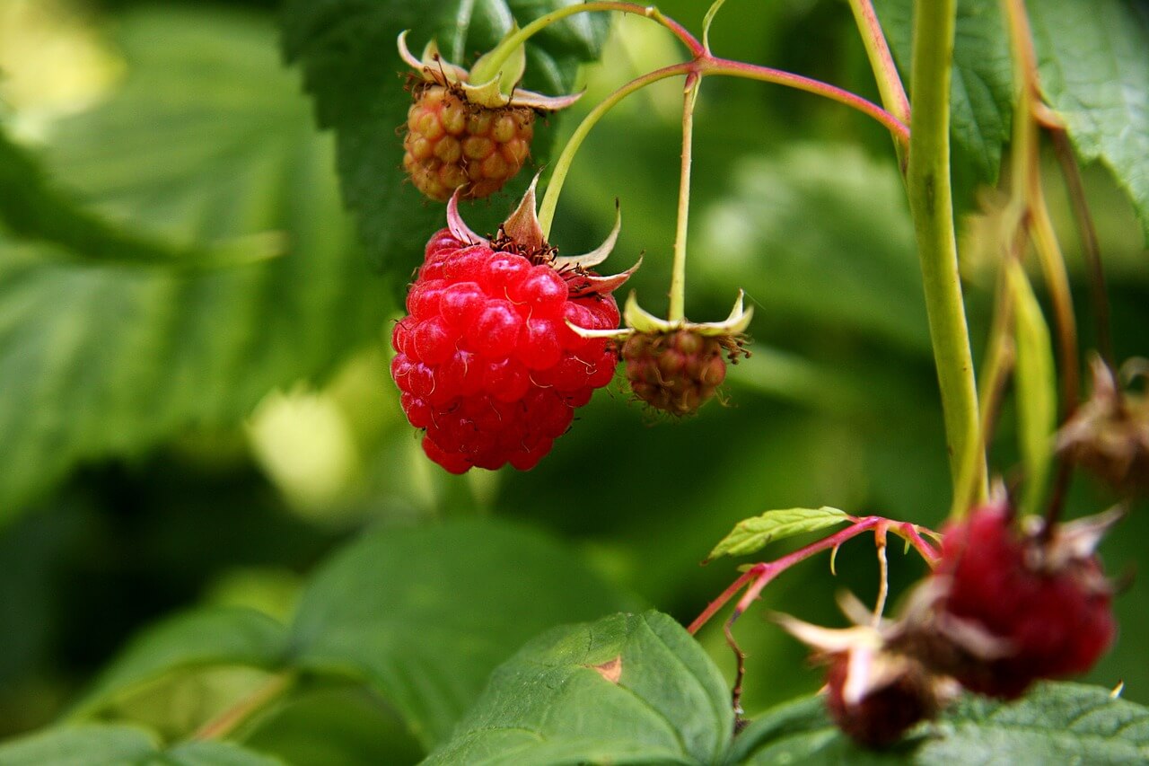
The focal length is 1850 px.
range to the unripe green raspberry seen at x=463, y=144 - 6.7 in.
grip width for the unripe green raspberry seen at x=463, y=144 - 0.5 in.
the ripe red raspberry seen at x=499, y=347 aperture needed - 0.8 in.
Euclidean the unripe green raspberry seen at x=463, y=144–the ripe red raspberry seen at x=499, y=347 - 0.8 in.
